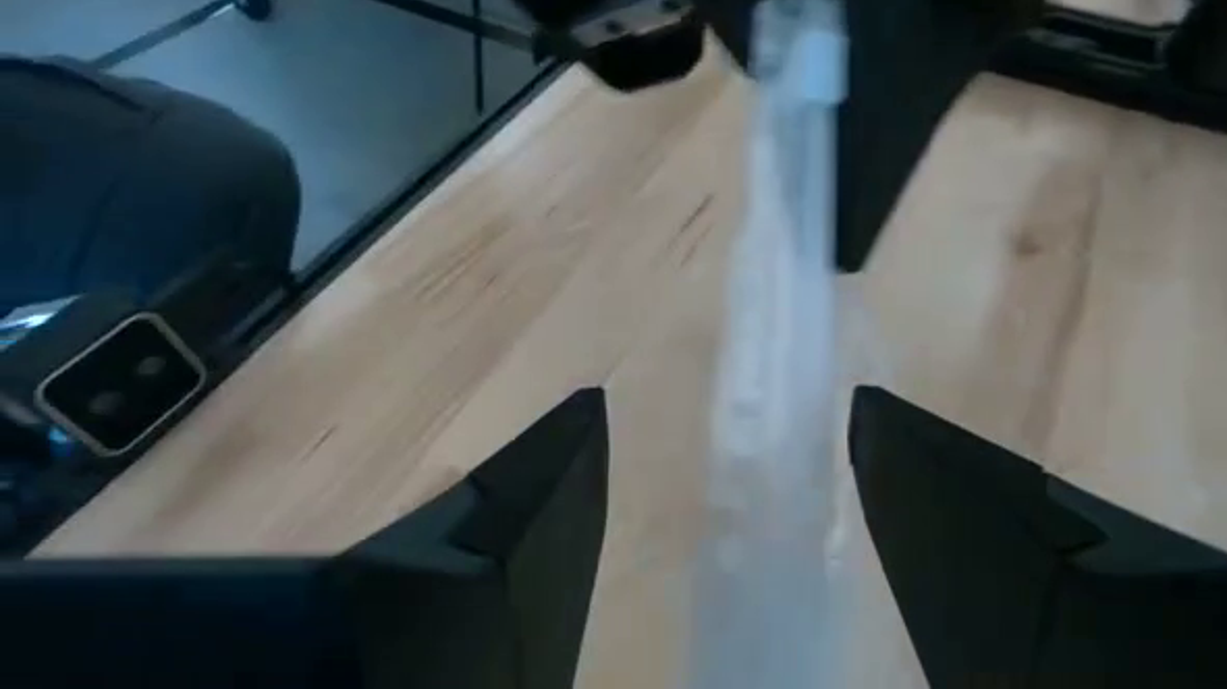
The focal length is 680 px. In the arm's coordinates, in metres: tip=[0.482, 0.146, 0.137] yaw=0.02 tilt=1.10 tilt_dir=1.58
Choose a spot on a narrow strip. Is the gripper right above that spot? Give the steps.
Narrow strip: pixel (779, 254)
Going straight down, the gripper lands at: (683, 668)
Gap right in the image ≈ 0.012 m
Gap up in the image ≈ 0.036 m
Image right, in the arm's axes = (cos(yaw), sin(yaw)) = (cos(0.02), sin(0.02)) = (1.000, 0.020)
Image up, in the arm's axes = (-sin(yaw), cos(yaw)) = (-0.020, 1.000)
Move = gap right × image right + gap up × image up = 0.012 × (1.000, 0.020) + 0.036 × (-0.020, 1.000) = (0.011, 0.036) m
New position = tip + move = (0.482, 0.146) + (0.011, 0.036) = (0.493, 0.182) m
Distance to move = √(0.011² + 0.036²) = 0.038 m
Lined up (within 0.02 m)? 0.038 ≥ 0.02, so no
